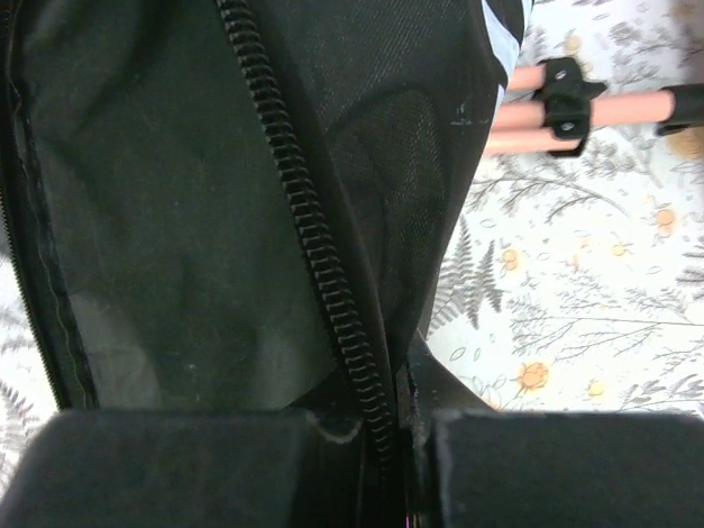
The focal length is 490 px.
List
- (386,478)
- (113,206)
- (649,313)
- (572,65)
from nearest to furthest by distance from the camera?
1. (386,478)
2. (113,206)
3. (572,65)
4. (649,313)

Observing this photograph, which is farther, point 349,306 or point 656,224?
point 656,224

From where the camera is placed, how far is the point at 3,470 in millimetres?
329

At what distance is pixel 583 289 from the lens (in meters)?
0.32

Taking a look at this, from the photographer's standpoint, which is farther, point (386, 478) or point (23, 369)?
point (23, 369)

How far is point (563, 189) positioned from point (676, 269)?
3.90 inches

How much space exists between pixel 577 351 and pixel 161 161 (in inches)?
11.18

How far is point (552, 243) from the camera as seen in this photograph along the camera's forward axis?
0.33m

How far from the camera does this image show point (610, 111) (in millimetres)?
287

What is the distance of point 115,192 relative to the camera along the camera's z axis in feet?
0.55

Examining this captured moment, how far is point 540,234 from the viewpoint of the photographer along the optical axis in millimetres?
327

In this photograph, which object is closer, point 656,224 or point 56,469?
point 56,469

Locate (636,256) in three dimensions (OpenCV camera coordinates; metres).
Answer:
(0.200, -0.005, 0.324)

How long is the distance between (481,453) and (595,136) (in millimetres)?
357

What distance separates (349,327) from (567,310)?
0.28 metres

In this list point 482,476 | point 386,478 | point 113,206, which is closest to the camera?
point 482,476

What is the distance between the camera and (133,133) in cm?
16.6

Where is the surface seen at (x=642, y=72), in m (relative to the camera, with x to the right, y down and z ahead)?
(0.211, -0.139, 0.332)

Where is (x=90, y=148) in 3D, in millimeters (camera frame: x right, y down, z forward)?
(-84, -37, 165)

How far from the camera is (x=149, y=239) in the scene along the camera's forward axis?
171 mm

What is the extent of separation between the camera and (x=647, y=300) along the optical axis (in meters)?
0.32

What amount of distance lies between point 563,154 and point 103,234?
0.808 feet

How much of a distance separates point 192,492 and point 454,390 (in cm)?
6.3
